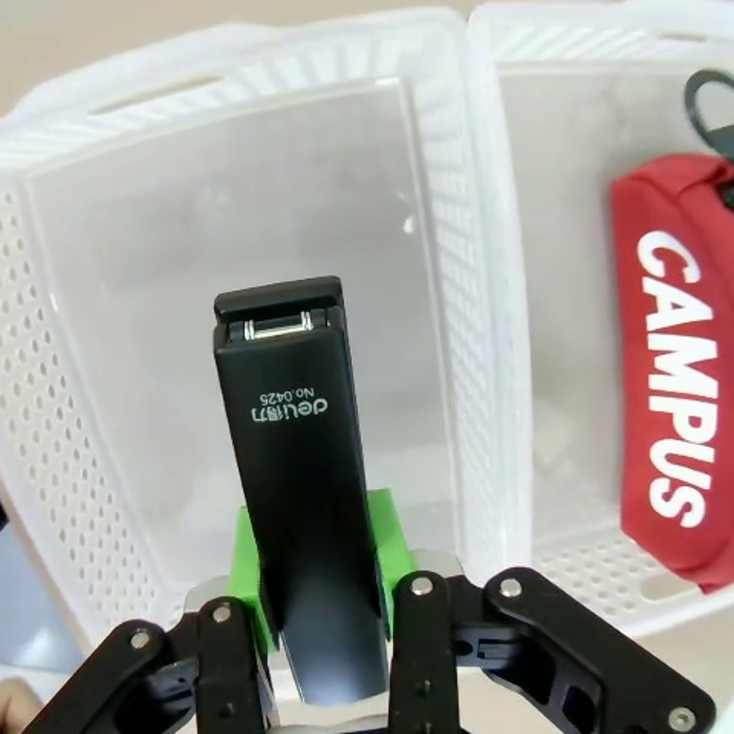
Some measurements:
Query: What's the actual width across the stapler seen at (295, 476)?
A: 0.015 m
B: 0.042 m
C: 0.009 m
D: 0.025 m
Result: D
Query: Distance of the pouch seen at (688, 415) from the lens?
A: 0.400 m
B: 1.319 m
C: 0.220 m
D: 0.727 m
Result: C
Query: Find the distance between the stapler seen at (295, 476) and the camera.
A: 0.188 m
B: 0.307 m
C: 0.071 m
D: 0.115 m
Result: D
